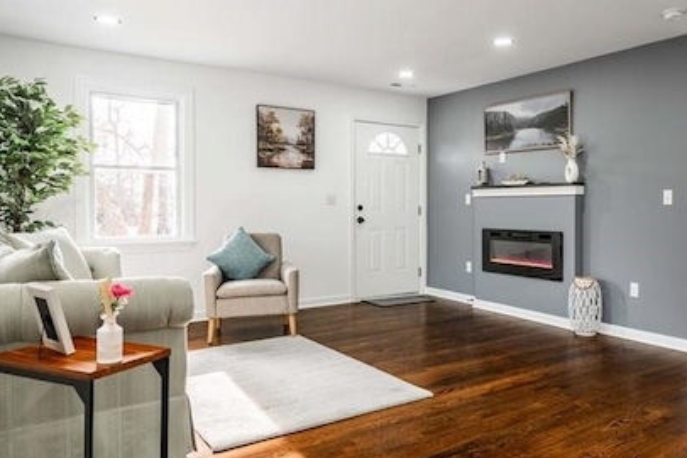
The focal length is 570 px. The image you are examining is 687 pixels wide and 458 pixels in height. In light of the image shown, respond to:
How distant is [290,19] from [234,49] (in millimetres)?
1013

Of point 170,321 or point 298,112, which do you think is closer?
point 170,321

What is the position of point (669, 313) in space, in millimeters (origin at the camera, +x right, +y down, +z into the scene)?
(2571, 669, 4233)

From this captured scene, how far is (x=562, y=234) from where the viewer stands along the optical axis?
198 inches

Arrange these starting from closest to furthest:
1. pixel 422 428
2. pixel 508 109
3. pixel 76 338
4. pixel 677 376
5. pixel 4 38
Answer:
pixel 76 338 < pixel 422 428 < pixel 677 376 < pixel 4 38 < pixel 508 109

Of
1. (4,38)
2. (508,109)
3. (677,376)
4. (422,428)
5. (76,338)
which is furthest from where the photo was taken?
(508,109)

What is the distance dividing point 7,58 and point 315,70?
2.55 meters

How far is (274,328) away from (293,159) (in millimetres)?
1864

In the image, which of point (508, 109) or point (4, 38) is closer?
point (4, 38)

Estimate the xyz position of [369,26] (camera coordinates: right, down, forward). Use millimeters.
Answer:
(205, -1516, 4206)

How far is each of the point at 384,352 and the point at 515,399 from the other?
1289 millimetres

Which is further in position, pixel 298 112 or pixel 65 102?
pixel 298 112

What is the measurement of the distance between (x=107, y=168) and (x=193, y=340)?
1767 millimetres

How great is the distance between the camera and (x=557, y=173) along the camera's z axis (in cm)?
523

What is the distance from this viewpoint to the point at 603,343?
441 cm

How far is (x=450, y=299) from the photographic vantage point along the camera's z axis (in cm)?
656

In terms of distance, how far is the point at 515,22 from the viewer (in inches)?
158

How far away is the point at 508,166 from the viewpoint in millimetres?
5800

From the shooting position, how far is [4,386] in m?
2.19

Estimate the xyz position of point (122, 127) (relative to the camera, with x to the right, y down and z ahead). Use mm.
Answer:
(-1974, -921, 5340)

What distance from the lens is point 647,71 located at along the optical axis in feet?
14.4

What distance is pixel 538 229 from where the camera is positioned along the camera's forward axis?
530 cm

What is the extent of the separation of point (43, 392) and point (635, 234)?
4239mm
